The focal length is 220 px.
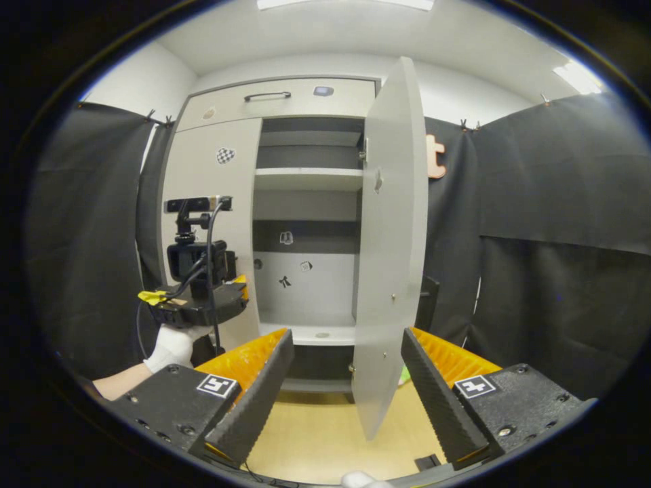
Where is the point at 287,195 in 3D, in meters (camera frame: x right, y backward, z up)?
(-0.135, -0.728, 0.190)

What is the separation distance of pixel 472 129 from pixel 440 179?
1.745ft

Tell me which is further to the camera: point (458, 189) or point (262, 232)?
point (458, 189)

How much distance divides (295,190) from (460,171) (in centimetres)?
91.8

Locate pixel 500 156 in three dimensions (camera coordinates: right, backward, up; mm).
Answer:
(899, -777, 542)

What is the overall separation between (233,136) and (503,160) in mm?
1193

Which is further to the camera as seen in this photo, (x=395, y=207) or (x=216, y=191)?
(x=216, y=191)

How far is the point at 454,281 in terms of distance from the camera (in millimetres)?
1029

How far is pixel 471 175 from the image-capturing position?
966 millimetres

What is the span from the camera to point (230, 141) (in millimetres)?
421

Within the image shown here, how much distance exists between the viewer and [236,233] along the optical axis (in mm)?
440

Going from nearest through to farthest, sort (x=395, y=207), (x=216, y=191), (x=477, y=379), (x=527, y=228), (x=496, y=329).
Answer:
(x=477, y=379)
(x=395, y=207)
(x=216, y=191)
(x=527, y=228)
(x=496, y=329)

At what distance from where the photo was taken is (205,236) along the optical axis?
436 mm

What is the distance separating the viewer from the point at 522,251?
0.715 metres

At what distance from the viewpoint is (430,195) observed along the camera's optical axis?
991 mm

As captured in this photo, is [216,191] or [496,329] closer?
[216,191]

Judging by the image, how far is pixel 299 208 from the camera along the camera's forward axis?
73.5 cm

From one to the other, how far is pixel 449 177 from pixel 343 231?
72.8 cm

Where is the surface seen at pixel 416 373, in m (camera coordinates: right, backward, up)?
(0.052, -0.098, -0.087)

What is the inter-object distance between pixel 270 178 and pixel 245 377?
487mm

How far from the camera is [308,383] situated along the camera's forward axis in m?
0.559

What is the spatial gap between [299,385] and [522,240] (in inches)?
45.89

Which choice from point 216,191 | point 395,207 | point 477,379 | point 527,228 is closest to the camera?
point 477,379
